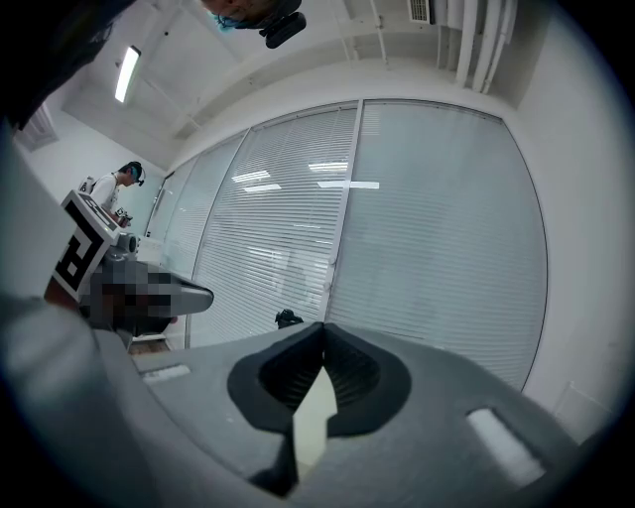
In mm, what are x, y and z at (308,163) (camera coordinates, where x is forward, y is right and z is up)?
(818, -68, 517)

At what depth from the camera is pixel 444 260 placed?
0.484 m

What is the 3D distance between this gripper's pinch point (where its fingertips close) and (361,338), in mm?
44

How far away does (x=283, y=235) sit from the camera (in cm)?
75.4

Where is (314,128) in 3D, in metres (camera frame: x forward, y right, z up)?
(0.890, -0.039, 0.861)

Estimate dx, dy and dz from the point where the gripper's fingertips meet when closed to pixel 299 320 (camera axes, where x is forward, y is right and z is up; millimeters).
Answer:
(397, -66, -203)

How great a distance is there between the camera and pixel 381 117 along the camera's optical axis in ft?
2.345

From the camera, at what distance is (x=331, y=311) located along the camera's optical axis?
59.1 centimetres

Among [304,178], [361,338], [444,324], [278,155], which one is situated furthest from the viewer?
[278,155]

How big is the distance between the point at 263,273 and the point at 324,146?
2.717ft

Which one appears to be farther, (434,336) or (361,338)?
(434,336)

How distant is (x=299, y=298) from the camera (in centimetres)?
65.4

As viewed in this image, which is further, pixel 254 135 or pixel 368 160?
pixel 254 135

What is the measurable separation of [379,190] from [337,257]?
1.193 ft

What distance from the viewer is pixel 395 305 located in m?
0.516

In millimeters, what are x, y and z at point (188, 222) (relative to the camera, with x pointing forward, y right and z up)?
(1162, -1273, 262)

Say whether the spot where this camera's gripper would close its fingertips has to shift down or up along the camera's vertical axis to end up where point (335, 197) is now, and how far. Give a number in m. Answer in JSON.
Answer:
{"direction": "up", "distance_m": 0.306}

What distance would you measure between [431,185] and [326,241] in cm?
54.8

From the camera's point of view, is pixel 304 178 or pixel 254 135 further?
pixel 254 135

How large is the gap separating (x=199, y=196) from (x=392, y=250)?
1.667m

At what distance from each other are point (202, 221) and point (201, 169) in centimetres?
84.8

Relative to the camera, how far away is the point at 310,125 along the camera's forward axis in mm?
911

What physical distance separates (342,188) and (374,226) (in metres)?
0.257

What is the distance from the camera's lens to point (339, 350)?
0.078 meters

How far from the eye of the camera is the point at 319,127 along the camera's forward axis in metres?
0.873

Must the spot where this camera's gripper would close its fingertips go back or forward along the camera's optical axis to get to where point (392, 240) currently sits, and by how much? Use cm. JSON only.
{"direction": "forward", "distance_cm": 46.3}

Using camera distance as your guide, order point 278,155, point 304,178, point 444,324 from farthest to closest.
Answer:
point 278,155
point 304,178
point 444,324
